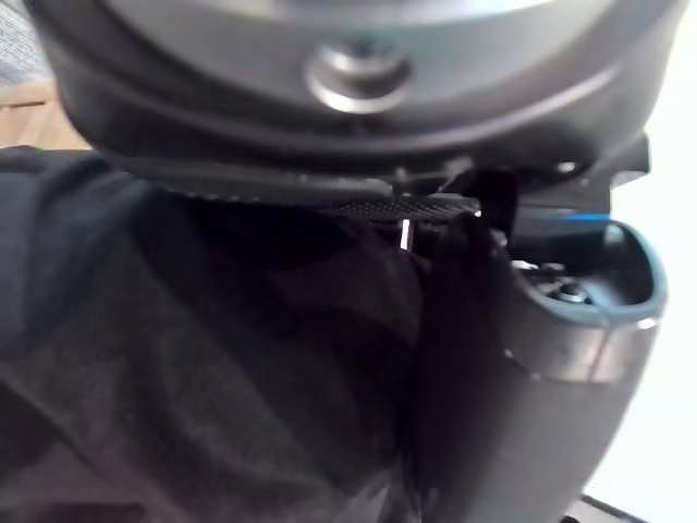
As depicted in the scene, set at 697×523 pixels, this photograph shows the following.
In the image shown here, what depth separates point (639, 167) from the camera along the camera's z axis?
5.4cm

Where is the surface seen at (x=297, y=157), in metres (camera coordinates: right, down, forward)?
(-0.011, -0.021, 0.055)

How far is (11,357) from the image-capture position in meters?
0.070

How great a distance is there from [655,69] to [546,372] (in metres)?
0.044

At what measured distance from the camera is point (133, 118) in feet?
0.160

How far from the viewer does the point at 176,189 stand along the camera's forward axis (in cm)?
6.4

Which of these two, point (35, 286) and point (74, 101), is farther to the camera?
point (35, 286)

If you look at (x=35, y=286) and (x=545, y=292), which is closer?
(x=545, y=292)

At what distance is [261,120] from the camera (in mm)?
49

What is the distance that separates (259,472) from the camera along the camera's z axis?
6.9 cm

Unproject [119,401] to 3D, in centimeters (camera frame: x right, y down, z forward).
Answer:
(-5.3, 2.6, 7.1)

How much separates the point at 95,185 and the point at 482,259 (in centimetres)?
10.1

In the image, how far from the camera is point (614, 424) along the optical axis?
53 mm

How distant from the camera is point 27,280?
0.077 metres

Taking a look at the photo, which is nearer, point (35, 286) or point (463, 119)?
point (463, 119)

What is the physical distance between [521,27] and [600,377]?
4.8 centimetres

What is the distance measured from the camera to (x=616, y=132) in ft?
0.163

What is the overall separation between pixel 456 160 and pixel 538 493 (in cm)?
6.2

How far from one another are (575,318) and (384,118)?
0.128ft

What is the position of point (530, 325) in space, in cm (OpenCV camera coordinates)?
(2.4, 0.7, 4.7)

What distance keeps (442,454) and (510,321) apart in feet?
0.108
